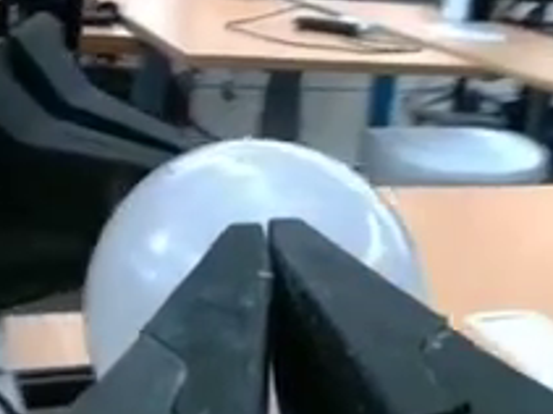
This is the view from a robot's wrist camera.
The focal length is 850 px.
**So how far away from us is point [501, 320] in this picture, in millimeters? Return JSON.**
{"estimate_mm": 815}

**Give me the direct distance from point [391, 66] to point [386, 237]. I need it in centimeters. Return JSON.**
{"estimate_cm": 196.3}

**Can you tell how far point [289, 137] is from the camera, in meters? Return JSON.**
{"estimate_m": 2.129}

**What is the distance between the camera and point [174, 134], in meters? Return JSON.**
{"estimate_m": 0.200}

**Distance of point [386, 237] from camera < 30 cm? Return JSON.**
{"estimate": true}

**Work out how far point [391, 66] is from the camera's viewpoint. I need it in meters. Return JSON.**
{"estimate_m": 2.045}

